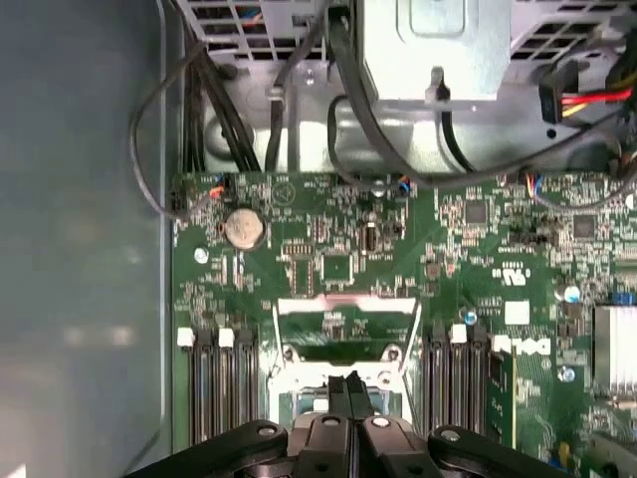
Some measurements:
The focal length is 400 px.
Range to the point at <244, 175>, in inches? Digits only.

8.3

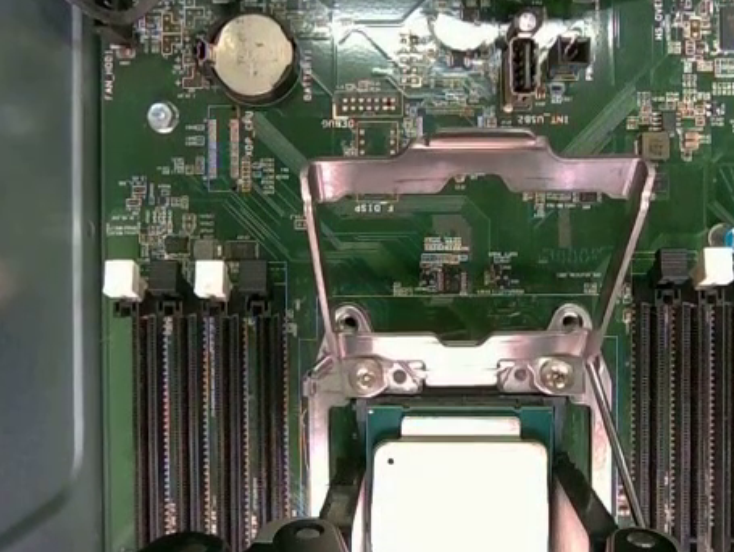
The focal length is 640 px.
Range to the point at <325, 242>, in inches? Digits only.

6.4

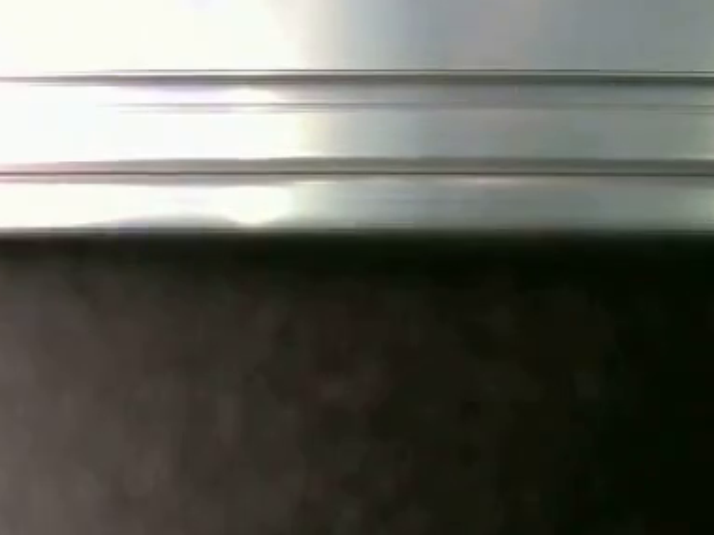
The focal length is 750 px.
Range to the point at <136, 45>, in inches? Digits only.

7.8

